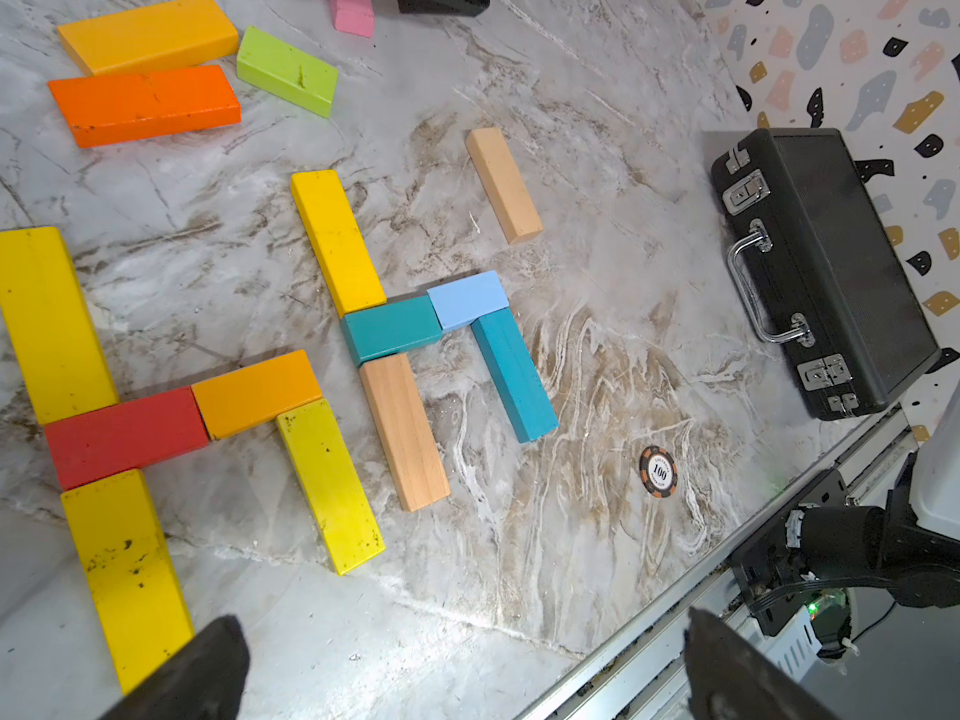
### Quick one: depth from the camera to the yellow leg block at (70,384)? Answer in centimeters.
The yellow leg block at (70,384) has a depth from the camera of 20.8cm.

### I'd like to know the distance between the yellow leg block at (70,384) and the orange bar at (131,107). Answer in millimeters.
As the crow flies, the yellow leg block at (70,384) to the orange bar at (131,107) is 152mm.

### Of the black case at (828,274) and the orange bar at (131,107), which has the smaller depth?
Out of the black case at (828,274) and the orange bar at (131,107), closest to the camera is the orange bar.

